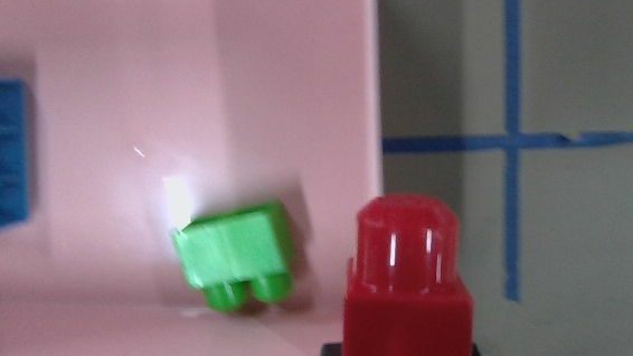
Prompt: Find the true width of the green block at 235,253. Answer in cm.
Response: Probably around 6.9 cm.

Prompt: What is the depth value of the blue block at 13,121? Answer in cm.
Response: Close to 33.6 cm.

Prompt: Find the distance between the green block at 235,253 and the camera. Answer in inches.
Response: Around 12.6 in.

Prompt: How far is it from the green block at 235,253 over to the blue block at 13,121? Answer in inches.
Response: About 6.7 in.

